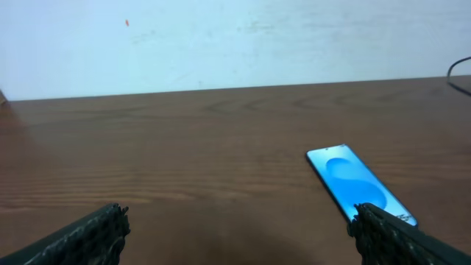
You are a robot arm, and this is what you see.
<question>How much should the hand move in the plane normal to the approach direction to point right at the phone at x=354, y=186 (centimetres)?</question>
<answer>Move 15.8 centimetres to the right and 13.4 centimetres down.</answer>
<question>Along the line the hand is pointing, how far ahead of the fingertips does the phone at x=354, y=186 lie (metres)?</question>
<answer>0.185 metres in the pointing direction.</answer>
